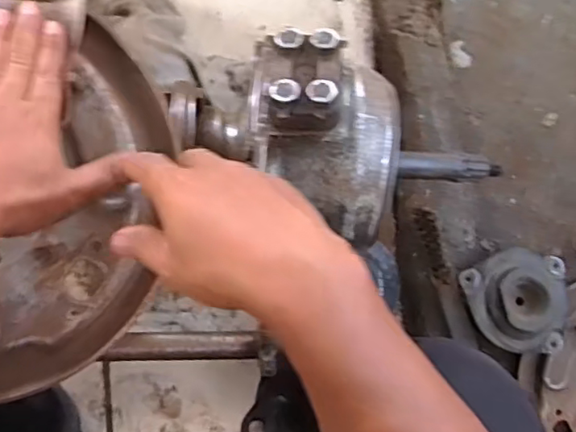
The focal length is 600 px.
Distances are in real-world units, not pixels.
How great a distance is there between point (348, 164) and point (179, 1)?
1.671 feet

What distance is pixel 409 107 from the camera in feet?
2.698

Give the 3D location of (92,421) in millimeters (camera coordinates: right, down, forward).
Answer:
(-251, 265, 756)

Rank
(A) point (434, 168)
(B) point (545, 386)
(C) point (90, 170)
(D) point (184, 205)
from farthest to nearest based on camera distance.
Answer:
(B) point (545, 386)
(A) point (434, 168)
(C) point (90, 170)
(D) point (184, 205)

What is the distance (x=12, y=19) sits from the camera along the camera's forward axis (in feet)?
1.410

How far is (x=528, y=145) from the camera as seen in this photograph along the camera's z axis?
84.1 centimetres

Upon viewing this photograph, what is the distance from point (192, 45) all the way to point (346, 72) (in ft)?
1.408

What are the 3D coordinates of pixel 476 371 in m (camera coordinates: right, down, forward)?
(0.120, 0.099, 0.376)

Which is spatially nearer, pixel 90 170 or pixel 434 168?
pixel 90 170

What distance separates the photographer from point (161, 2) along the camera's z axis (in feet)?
2.725

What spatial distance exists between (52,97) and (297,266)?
0.800ft

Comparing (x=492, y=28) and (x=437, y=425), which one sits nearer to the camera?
(x=437, y=425)

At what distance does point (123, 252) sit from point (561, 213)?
677mm

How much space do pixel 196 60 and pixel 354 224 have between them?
417 mm

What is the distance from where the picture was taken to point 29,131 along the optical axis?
39.2 centimetres

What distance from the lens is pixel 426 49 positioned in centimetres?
83.2

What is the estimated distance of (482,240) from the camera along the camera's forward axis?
0.809 m

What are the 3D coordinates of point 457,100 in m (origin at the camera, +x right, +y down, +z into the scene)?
(0.233, -0.157, 0.837)

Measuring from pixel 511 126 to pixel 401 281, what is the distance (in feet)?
0.869

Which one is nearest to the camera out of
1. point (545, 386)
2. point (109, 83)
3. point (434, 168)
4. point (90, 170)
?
point (90, 170)

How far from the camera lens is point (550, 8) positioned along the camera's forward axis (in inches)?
33.85

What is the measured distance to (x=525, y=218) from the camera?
82.6 cm

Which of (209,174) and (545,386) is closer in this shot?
(209,174)
